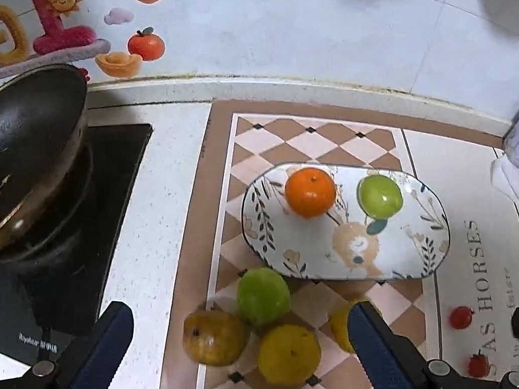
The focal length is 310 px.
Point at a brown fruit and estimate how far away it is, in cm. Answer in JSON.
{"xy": [215, 337], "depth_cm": 26.6}
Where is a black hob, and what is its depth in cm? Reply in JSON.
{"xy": [25, 309], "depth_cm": 33.2}
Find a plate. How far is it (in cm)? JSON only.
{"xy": [341, 246], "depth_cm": 36.0}
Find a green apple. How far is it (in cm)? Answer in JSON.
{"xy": [380, 198], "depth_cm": 34.0}
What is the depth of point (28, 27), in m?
0.355
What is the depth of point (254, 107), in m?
0.488
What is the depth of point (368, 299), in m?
0.333
